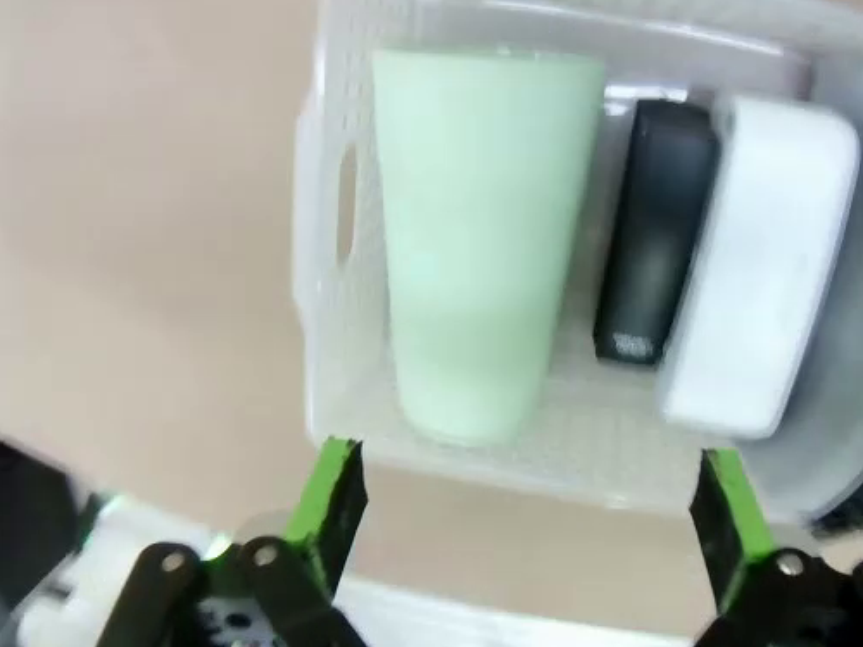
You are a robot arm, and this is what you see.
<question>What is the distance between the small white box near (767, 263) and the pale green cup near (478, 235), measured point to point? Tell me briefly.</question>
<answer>I get 10.6 cm.</answer>
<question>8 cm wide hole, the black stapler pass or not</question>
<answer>yes</answer>
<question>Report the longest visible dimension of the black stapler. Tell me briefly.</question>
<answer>That's around 10.8 cm.</answer>
